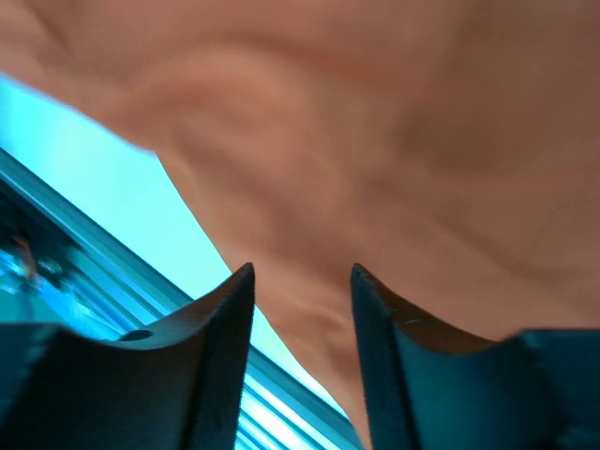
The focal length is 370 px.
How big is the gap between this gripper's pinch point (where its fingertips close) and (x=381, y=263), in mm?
81

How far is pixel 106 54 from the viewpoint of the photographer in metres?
0.28

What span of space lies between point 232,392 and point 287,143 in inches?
5.93

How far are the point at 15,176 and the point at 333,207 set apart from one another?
34.8cm

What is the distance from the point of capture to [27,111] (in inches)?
13.24

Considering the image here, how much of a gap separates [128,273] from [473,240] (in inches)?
11.40

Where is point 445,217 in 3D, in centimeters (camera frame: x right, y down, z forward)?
(7.4, -0.5, 19.0)

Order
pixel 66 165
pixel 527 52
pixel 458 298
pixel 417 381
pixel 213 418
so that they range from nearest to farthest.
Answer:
pixel 417 381 < pixel 213 418 < pixel 527 52 < pixel 458 298 < pixel 66 165

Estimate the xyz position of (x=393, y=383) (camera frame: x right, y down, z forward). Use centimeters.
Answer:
(2.2, 3.8, 8.8)

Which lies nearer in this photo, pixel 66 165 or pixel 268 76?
pixel 268 76

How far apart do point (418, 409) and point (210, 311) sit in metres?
0.05

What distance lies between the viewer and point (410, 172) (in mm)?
193

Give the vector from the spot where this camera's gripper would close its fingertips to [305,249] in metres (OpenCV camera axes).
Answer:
(0.002, -0.001, 0.090)

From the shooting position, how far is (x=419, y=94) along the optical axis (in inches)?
7.09

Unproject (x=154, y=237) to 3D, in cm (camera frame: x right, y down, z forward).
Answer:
(-12.6, 1.0, 31.0)

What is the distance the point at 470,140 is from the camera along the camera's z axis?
175 mm

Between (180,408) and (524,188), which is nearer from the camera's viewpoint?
(180,408)

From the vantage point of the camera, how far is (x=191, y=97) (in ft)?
0.82

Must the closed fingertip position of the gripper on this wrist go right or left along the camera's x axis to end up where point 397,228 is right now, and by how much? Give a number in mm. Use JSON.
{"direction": "right", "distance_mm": 54}

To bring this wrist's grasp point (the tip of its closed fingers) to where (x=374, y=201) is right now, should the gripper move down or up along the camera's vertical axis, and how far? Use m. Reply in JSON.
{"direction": "up", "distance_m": 0.031}

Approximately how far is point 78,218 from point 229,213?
0.613 feet

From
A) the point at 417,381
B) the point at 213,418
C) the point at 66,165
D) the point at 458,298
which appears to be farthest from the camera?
the point at 66,165

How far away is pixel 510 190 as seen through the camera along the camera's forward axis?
6.78 inches

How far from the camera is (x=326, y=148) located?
0.21 metres

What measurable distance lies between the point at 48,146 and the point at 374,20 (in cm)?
31.8

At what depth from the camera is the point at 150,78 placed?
262 mm

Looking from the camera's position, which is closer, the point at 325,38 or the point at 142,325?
the point at 325,38
